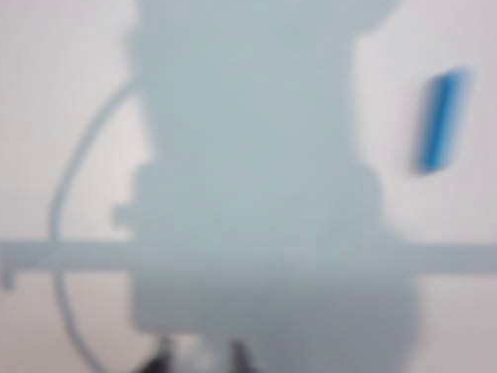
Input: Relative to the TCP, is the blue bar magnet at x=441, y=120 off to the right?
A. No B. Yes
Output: B
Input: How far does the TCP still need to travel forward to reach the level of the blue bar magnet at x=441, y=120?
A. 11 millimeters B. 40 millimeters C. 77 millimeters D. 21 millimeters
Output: C
